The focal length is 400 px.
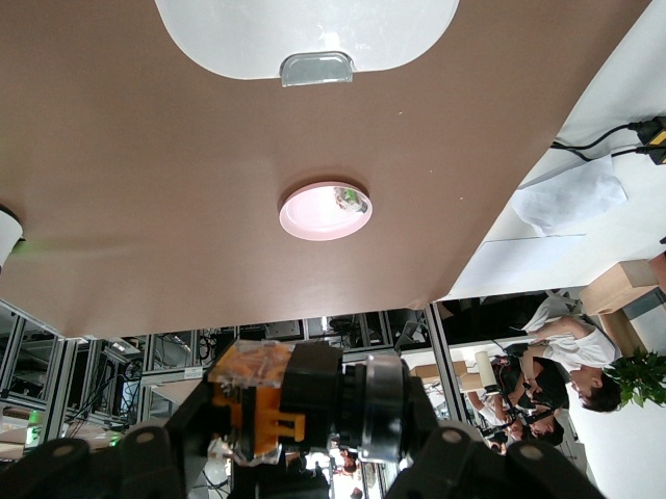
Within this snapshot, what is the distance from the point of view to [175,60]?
0.489 metres

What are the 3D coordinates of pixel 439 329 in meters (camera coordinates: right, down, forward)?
(0.334, 0.243, 1.305)

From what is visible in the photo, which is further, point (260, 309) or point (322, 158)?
point (260, 309)

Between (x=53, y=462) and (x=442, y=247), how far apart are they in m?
0.973

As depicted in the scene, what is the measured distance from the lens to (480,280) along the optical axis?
1.260 meters

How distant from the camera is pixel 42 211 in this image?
704 mm

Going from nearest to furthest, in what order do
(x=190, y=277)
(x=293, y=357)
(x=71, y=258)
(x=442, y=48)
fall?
(x=293, y=357) < (x=442, y=48) < (x=71, y=258) < (x=190, y=277)

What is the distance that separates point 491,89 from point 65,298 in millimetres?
1061

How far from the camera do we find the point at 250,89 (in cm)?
54.0

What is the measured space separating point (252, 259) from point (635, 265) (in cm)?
120.7

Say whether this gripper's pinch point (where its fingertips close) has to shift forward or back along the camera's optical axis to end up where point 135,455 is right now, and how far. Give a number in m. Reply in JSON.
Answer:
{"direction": "back", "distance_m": 0.062}

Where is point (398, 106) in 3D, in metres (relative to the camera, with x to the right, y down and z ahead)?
(0.091, -0.219, 0.596)

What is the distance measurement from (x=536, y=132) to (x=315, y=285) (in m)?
0.656

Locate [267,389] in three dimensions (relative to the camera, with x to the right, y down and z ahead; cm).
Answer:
(-2.1, 4.2, 12.6)

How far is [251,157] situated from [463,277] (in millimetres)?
808

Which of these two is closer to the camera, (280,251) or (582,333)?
(280,251)

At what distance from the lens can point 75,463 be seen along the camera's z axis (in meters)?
0.099

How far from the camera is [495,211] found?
889 mm

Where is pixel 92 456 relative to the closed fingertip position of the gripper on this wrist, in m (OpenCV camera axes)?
(-0.054, -0.008, -0.058)

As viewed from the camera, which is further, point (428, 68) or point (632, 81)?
point (632, 81)

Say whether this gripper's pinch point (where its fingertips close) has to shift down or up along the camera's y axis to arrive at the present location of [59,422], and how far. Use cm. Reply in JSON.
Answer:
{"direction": "down", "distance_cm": 48.2}

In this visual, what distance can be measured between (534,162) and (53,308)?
1.190 metres

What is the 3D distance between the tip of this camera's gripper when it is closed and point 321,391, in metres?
0.041

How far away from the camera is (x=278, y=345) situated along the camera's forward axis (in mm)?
150

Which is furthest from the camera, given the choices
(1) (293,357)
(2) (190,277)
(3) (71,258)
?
(2) (190,277)

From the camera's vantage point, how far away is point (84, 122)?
551 mm

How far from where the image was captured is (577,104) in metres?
0.653
